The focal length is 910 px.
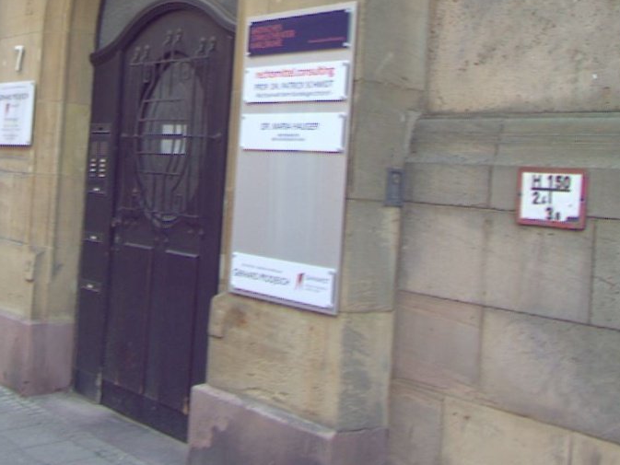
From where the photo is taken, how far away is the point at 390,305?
389 centimetres

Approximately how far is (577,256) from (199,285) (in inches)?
67.4

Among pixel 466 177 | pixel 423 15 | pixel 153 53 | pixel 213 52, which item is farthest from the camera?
pixel 153 53

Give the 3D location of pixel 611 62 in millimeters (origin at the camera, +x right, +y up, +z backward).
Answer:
(997, 566, -3405)

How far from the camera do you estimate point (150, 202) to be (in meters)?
6.19

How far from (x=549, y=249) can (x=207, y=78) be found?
6.58 feet

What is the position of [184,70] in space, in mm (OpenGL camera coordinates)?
(-654, 822, -4766)

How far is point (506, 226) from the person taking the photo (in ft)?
11.6

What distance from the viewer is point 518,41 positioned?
3.65 metres

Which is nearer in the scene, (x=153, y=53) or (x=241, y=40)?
(x=241, y=40)

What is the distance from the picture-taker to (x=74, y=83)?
18.1 feet

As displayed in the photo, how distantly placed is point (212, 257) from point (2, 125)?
220cm

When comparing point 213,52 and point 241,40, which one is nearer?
point 241,40

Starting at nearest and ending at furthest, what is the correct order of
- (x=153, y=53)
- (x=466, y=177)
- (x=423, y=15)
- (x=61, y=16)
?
(x=466, y=177) → (x=423, y=15) → (x=153, y=53) → (x=61, y=16)

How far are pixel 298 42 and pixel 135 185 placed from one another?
2395 millimetres

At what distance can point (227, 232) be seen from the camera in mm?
4123

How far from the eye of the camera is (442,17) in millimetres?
3857

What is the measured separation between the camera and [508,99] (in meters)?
3.66

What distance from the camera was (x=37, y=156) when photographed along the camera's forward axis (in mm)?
5482

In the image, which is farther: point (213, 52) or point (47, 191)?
point (47, 191)

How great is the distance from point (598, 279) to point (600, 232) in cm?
15

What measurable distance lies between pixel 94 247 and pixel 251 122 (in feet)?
5.73

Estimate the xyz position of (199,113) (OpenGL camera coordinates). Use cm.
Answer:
(-57, 60, -477)
